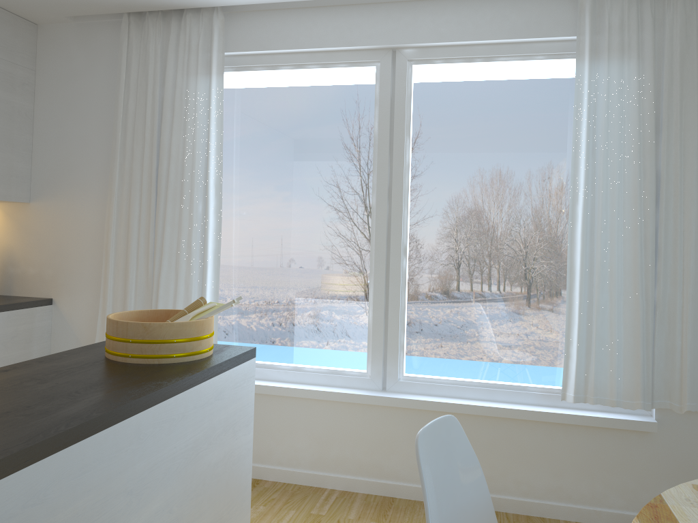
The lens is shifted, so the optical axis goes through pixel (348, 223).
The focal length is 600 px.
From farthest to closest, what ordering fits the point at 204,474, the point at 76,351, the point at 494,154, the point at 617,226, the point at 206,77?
the point at 206,77
the point at 494,154
the point at 617,226
the point at 76,351
the point at 204,474

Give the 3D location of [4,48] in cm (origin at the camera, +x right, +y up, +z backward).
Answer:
(-208, 106, -364)

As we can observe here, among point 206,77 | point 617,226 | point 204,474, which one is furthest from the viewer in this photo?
point 206,77

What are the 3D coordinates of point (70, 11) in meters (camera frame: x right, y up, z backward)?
(-1.68, 1.28, -3.64)

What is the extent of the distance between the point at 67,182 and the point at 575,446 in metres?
3.32

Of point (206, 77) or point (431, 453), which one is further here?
point (206, 77)

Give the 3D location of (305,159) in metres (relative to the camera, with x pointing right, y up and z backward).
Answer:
(-0.25, 0.38, -3.53)

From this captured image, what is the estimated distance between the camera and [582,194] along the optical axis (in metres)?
3.01

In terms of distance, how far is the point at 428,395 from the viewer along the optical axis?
3.29 meters

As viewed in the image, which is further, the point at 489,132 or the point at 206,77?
the point at 206,77

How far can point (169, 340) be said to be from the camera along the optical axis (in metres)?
2.03

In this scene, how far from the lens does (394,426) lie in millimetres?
3268

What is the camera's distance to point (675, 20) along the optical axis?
2.94 metres

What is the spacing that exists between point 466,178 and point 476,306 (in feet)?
2.31

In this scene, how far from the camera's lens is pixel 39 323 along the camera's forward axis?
3.69 m

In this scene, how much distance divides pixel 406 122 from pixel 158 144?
4.85 ft

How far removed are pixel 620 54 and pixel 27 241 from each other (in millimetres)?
3635

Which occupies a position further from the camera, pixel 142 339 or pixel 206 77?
pixel 206 77

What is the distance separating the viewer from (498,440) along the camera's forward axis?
314cm

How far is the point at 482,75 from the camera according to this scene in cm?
330

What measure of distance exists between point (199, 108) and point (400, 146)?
119cm

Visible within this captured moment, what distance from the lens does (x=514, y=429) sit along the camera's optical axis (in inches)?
123

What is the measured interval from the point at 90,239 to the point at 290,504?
198 cm
